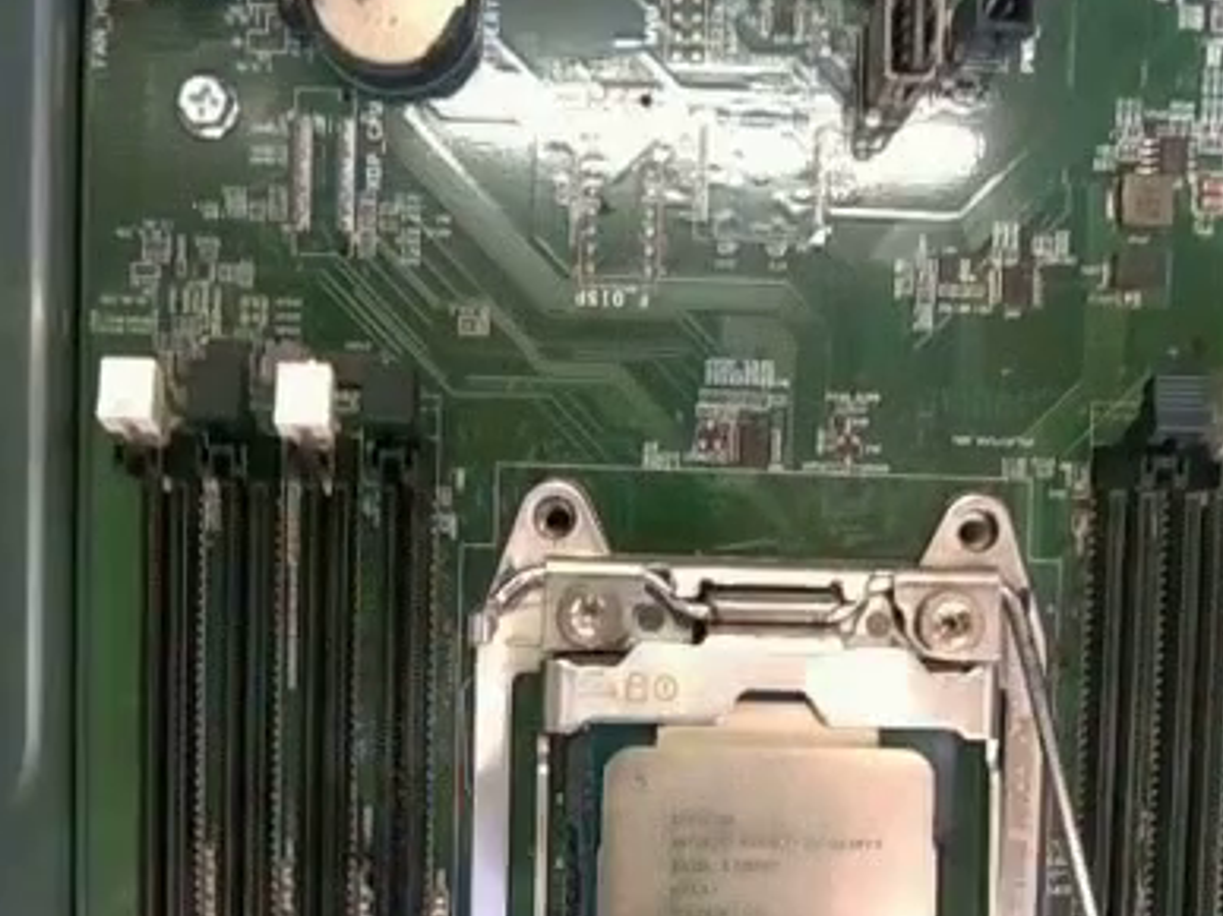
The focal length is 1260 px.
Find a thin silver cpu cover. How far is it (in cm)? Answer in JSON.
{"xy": [763, 867], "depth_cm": 16.0}
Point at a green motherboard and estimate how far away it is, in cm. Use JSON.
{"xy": [636, 266], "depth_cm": 16.4}
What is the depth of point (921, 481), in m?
0.17
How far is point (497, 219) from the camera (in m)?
0.16
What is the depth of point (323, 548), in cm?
16.2
